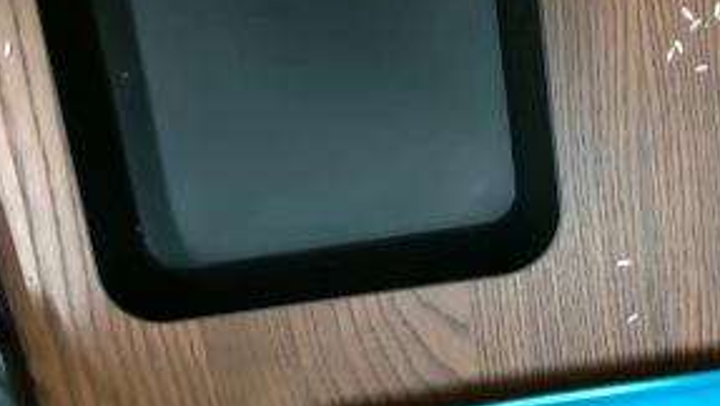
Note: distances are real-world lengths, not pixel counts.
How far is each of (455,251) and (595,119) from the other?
8.5 centimetres

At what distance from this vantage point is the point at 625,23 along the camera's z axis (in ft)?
1.132

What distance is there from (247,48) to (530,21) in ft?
0.395

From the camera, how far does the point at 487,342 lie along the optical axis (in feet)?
1.243

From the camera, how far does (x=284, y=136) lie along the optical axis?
35.4 cm

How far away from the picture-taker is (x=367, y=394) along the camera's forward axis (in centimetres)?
38.4

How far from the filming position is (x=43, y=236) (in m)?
0.364

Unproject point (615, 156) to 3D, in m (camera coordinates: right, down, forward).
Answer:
(0.112, -0.021, 0.359)

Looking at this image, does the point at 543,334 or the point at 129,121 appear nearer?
the point at 129,121

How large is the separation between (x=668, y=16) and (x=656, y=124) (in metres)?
0.046

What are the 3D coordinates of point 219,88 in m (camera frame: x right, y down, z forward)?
(-0.060, -0.049, 0.349)

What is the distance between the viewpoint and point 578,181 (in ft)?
1.185

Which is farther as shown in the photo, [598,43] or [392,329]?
[392,329]

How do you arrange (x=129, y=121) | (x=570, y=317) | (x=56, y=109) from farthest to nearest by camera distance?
(x=570, y=317)
(x=129, y=121)
(x=56, y=109)

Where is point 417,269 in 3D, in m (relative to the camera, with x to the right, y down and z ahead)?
(0.026, 0.029, 0.365)

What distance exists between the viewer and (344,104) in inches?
13.81

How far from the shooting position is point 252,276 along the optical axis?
14.49 inches

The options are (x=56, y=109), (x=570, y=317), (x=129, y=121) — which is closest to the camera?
(x=56, y=109)

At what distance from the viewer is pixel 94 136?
1.132ft

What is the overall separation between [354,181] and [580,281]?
0.371 feet

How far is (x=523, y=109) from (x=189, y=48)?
14.5cm

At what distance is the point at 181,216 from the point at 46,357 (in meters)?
0.095
